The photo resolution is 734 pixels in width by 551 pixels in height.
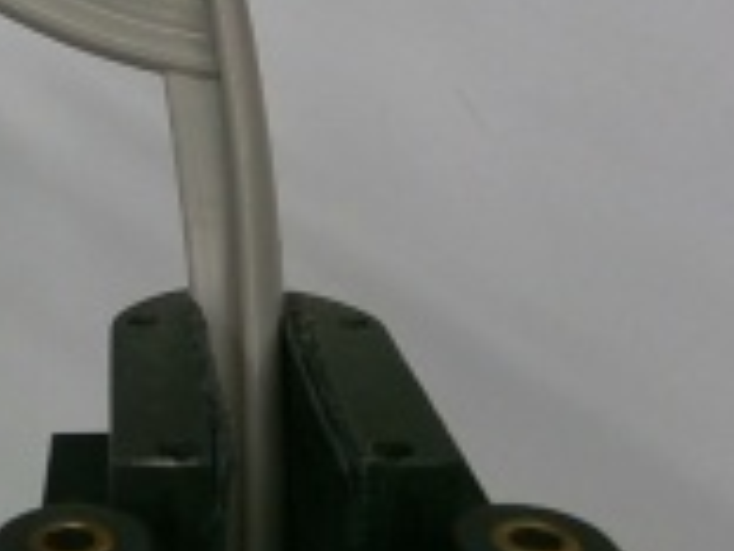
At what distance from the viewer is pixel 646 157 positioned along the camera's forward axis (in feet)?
1.017

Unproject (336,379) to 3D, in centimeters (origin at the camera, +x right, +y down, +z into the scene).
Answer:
(-0.3, 0.9, 8.9)

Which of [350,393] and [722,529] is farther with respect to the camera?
[722,529]

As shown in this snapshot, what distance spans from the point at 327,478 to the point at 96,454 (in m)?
0.020

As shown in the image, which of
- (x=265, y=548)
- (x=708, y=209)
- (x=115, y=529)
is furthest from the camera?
(x=708, y=209)

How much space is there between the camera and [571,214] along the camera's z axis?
0.293 m

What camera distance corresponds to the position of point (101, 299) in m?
0.247

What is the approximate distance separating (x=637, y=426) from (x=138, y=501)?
0.678 feet

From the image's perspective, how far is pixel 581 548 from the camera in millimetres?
75

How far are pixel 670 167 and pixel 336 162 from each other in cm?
9.5

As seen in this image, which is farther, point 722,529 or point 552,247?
point 552,247

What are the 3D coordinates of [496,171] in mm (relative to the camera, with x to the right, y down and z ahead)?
(33, -28, 296)

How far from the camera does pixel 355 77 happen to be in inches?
11.94

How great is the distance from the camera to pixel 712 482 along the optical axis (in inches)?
10.24

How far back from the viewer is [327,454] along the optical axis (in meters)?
0.083

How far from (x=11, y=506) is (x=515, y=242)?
0.147 meters

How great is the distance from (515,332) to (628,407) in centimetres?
3.2

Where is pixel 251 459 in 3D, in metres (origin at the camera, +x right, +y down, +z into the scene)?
(-0.011, 0.017, 0.093)

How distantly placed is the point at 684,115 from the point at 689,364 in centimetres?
8.3

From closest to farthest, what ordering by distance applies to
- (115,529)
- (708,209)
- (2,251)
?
(115,529), (2,251), (708,209)

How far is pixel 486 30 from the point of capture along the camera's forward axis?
12.76 inches

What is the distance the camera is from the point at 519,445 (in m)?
0.253

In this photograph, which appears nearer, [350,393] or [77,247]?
[350,393]
